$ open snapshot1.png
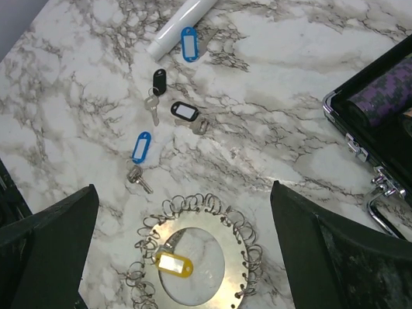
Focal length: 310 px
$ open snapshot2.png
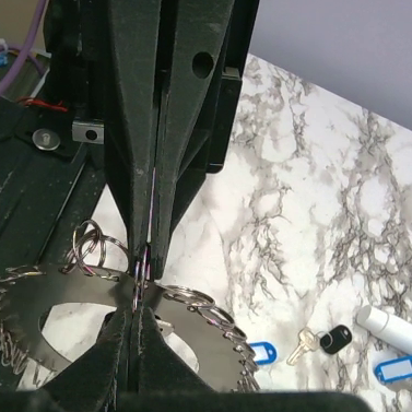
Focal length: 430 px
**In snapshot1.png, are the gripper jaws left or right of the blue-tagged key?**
right

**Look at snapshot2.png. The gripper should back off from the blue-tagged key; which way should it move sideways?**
left

